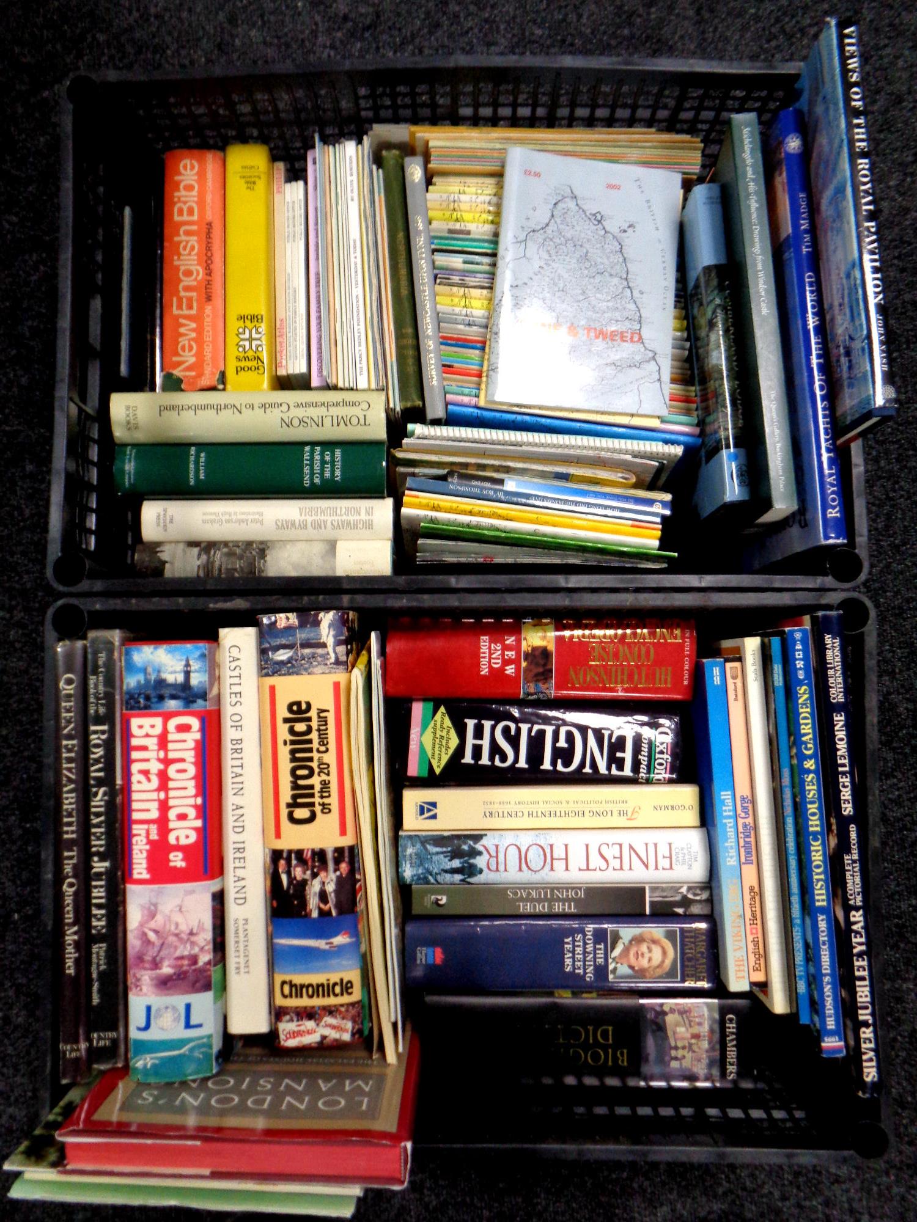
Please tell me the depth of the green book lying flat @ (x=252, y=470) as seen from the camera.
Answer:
64.3cm
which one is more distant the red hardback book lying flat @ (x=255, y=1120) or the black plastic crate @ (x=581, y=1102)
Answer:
the black plastic crate
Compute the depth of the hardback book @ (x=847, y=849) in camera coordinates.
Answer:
60.2cm
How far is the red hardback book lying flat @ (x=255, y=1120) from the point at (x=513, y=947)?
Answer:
21.3cm
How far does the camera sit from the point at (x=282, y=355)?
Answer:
67.0cm
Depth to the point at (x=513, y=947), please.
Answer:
64.7cm
